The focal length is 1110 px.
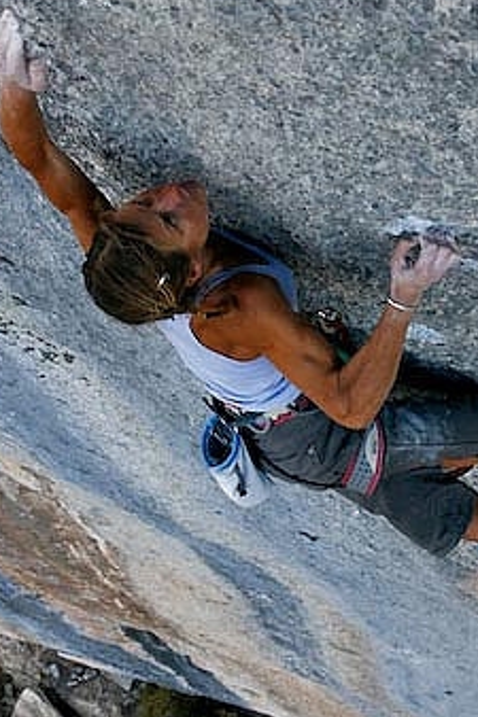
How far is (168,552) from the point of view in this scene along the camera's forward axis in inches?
134

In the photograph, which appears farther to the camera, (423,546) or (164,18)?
(423,546)

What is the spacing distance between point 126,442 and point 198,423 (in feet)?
1.14

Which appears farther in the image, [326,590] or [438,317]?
[326,590]

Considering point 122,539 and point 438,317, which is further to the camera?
point 122,539

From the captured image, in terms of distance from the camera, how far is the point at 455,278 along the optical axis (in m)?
1.71

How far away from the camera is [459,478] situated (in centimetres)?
222

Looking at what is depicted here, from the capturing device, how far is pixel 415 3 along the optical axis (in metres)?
1.27

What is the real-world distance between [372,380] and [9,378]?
1406 mm

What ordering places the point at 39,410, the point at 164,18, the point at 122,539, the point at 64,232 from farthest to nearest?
1. the point at 122,539
2. the point at 39,410
3. the point at 64,232
4. the point at 164,18

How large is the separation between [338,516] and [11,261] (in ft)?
3.21

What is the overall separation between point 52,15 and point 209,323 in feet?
1.74

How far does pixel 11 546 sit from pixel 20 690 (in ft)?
8.71

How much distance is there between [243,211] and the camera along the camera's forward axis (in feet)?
5.79

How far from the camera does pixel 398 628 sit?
3116mm

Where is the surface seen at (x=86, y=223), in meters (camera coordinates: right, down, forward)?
(-0.25, -0.22, 1.78)

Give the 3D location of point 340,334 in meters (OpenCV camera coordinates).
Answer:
(0.18, -0.04, 1.91)

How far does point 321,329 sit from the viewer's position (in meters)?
1.88

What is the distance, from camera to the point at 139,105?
5.46ft

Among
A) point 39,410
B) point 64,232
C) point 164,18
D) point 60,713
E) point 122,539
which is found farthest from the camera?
point 60,713

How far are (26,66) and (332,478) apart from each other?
0.95 metres

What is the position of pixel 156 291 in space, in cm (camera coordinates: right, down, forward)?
(-12, -10, 157)

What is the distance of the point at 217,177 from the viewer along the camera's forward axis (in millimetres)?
1710
